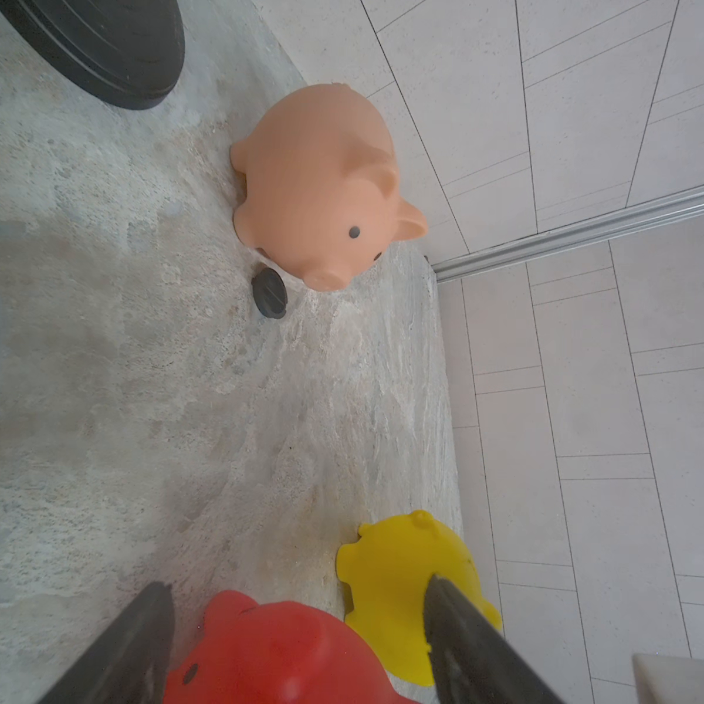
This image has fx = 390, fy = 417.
Q1. Which of the red piggy bank seen at x=274, y=653 or the peach-pink piggy bank seen at x=325, y=211 would a wiper moving downward from the image's top border reach sooner?
Options: the red piggy bank | the peach-pink piggy bank
A1. the peach-pink piggy bank

Q2. Would a student be correct in claiming the camera is closer to the red piggy bank seen at x=274, y=653 than to the peach-pink piggy bank seen at x=325, y=211?
Options: no | yes
A2. yes

Q3. For an observer way out past the red piggy bank seen at x=274, y=653 and the peach-pink piggy bank seen at x=325, y=211, facing the camera, which would be the background object, the peach-pink piggy bank seen at x=325, y=211 or the red piggy bank seen at x=274, y=653?
Options: the peach-pink piggy bank | the red piggy bank
A3. the red piggy bank

